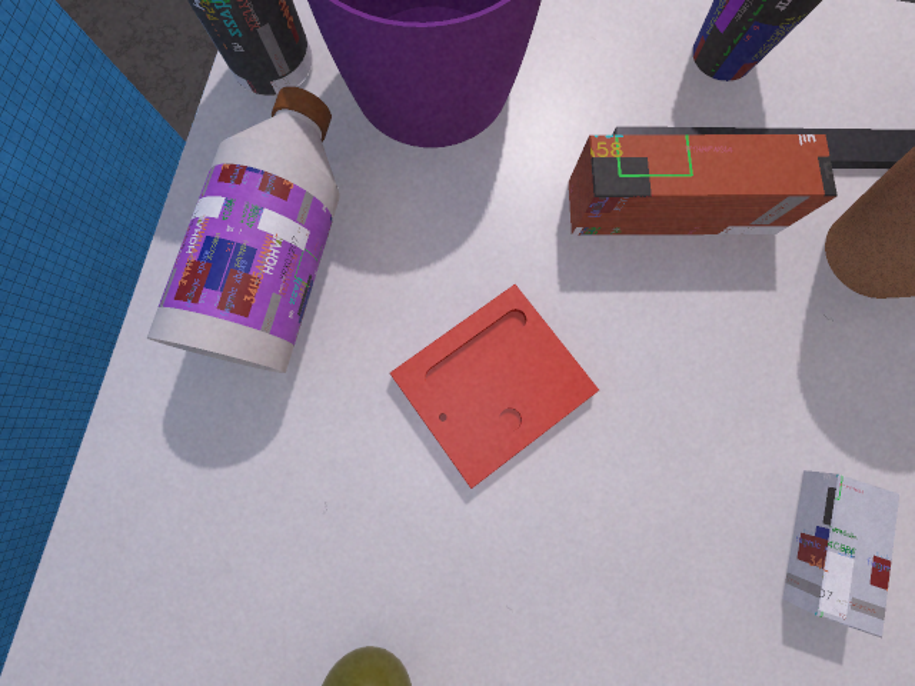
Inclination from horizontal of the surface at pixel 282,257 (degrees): 51
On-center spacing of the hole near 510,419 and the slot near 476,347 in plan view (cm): 4
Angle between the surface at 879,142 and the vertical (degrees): 90
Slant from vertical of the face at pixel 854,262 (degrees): 14
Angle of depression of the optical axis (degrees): 78
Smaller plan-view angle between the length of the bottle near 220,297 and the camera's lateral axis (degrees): 77
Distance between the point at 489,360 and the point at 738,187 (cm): 16
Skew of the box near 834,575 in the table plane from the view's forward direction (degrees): 16
